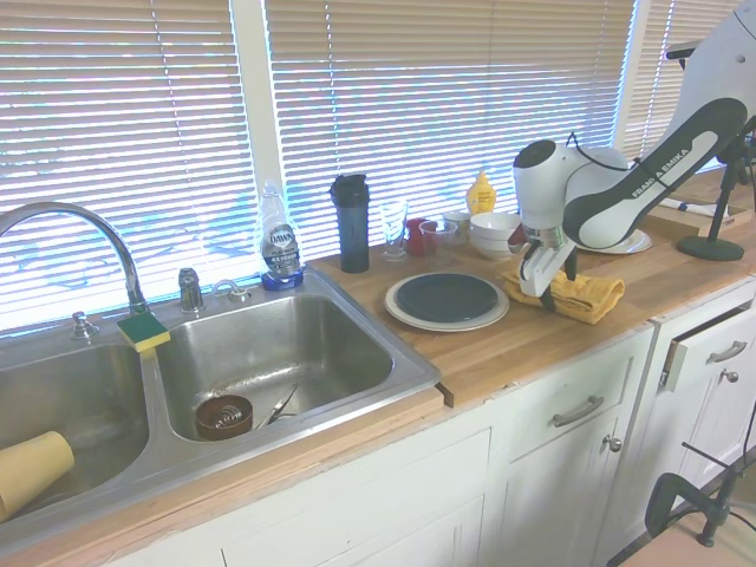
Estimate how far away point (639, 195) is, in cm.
63.7
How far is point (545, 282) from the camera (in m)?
0.866
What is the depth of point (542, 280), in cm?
85.7
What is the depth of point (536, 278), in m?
0.837
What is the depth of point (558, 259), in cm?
87.9
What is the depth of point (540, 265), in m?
0.833
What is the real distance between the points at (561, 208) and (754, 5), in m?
0.338
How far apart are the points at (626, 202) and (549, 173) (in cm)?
12.9
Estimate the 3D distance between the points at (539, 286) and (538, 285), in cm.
0.7
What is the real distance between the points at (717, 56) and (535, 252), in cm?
37.3
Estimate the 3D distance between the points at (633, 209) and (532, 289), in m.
0.243
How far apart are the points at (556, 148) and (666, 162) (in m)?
0.169
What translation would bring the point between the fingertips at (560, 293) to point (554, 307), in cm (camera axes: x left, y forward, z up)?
2.4, -3.1, -2.8
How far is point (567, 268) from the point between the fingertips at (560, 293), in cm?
5.3
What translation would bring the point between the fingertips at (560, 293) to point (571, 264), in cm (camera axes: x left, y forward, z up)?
-1.1, -2.6, 6.0
